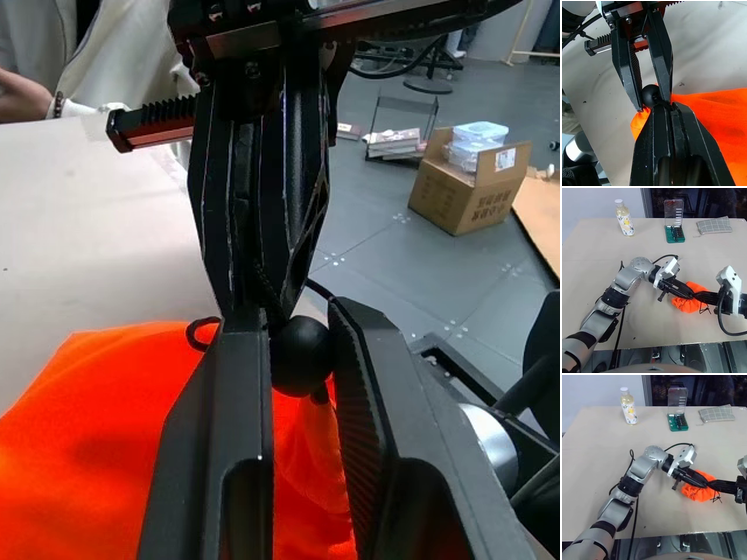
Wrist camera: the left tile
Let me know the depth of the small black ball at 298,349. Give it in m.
Roughly 0.095 meters
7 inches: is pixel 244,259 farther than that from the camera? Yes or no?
No
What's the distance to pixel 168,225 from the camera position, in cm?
Roughly 36.7 centimeters
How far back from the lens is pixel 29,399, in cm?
Roughly 20.3 centimeters
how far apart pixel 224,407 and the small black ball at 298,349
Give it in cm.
Roughly 3.1 centimeters
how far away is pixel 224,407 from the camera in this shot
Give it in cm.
Roughly 6.6 centimeters
